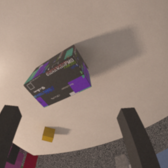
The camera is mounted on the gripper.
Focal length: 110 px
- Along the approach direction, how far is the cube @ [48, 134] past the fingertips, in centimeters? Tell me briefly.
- The remaining forward travel before the fingers are even with the cube @ [48, 134] is 12.1 cm.
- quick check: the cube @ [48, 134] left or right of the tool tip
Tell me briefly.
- Relative to my fingers, the cube @ [48, 134] is on my left.
